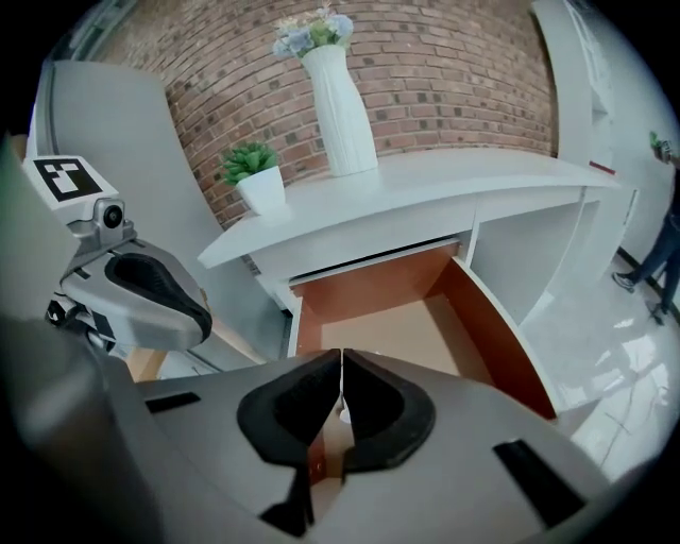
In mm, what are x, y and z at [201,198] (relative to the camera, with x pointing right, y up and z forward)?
(-602, 311, 523)

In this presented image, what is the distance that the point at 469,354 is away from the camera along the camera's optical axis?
21.0cm

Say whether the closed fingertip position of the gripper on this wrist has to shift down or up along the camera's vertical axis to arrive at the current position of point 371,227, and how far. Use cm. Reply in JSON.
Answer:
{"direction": "up", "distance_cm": 10.4}

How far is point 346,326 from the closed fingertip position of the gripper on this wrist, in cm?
22.6

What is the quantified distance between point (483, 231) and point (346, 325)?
875 mm

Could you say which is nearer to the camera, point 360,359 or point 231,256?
point 360,359

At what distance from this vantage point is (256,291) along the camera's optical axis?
0.802 metres

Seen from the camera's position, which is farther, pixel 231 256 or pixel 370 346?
pixel 370 346

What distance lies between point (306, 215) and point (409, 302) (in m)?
0.282

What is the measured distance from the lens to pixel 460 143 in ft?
1.745

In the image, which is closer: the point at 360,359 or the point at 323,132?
the point at 360,359

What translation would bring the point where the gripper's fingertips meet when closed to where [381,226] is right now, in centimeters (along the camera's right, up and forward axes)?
(5.5, 10.5, 7.8)

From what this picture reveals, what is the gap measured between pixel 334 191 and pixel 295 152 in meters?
0.563

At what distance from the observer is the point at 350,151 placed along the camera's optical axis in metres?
0.233

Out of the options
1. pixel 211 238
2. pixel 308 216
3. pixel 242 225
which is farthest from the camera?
pixel 211 238

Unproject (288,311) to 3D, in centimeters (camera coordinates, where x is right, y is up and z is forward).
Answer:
(-36.3, -28.2, 104.4)

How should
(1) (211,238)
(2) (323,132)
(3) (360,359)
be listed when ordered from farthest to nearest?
(1) (211,238) → (2) (323,132) → (3) (360,359)

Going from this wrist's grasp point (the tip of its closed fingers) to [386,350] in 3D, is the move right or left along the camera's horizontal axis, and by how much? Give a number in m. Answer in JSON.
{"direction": "right", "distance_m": 0.087}

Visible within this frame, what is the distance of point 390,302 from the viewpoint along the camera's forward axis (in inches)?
12.34

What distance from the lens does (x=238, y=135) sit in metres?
0.469

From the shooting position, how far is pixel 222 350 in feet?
1.482

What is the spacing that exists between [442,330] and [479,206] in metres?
0.217

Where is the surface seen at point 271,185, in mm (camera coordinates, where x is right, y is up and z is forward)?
(-85, 103, 171)

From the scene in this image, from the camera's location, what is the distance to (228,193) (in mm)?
607

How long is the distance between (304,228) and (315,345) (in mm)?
225

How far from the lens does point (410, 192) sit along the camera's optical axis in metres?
0.113

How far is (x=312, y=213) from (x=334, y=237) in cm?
6.0
